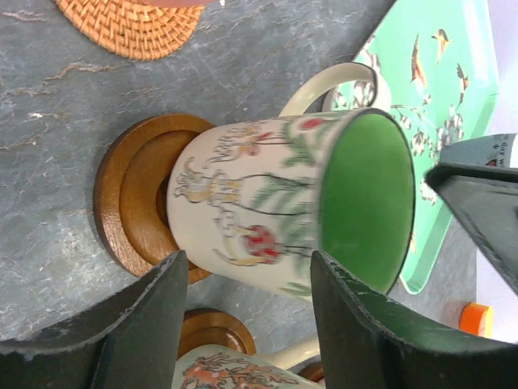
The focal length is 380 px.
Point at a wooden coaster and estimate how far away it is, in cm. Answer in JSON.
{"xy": [137, 162], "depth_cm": 21.9}
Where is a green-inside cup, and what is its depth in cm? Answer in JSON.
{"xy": [367, 192], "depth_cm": 20.0}
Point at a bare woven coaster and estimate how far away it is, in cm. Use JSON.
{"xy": [140, 31], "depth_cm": 21.6}
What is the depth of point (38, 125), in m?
0.19
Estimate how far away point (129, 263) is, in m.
0.22
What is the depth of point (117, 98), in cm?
21.7
